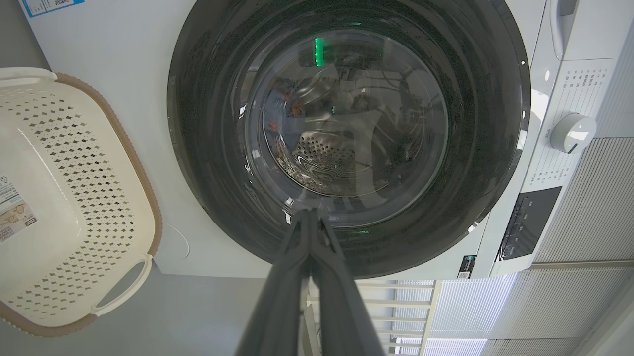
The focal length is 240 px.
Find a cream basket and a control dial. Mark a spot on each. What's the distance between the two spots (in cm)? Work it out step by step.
Cream basket: at (80, 216), depth: about 39.3 cm
Control dial: at (573, 132), depth: about 28.7 cm
Difference across the image: about 72.7 cm
Depth difference = 39.3 - 28.7 = 10.6 cm
Straight-line distance = sqrt(difference across the image^2 + depth difference^2) = sqrt(72.7^2 + 10.6^2) = 73.5 cm
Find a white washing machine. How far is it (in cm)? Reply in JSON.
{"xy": [362, 110], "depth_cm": 35.1}
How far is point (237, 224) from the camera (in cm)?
38.6
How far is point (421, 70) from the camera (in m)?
0.296
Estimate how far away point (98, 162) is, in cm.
36.7
